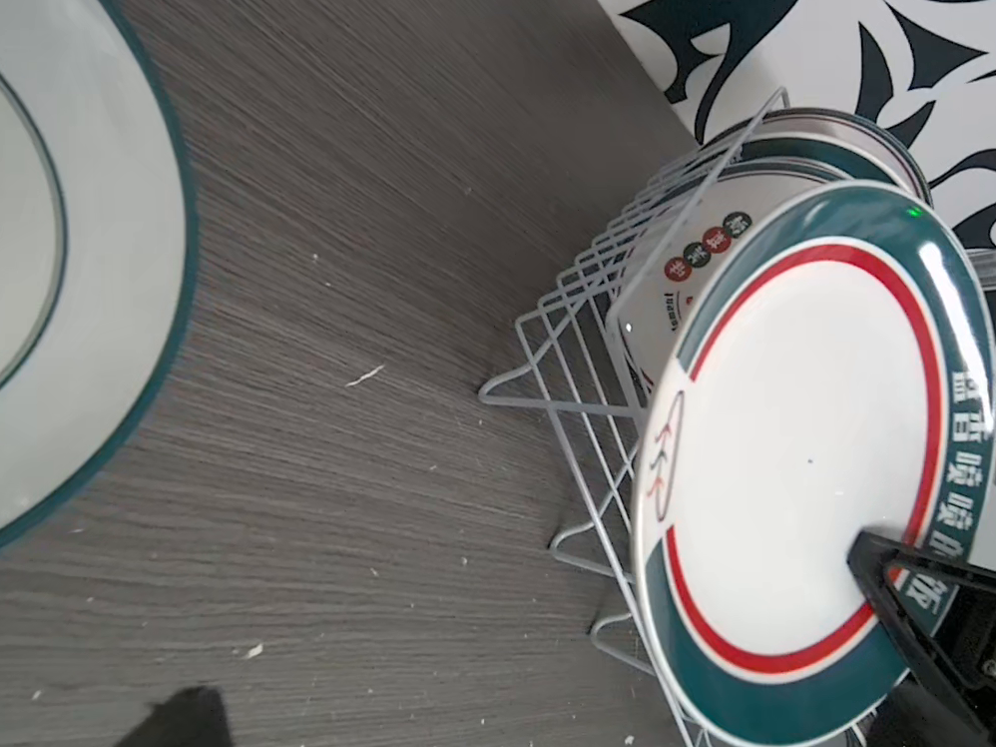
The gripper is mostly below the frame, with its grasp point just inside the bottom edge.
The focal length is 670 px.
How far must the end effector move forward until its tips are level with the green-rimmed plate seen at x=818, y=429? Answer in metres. 0.168
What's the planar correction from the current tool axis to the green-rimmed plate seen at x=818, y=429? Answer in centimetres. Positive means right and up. 11.6, -6.2
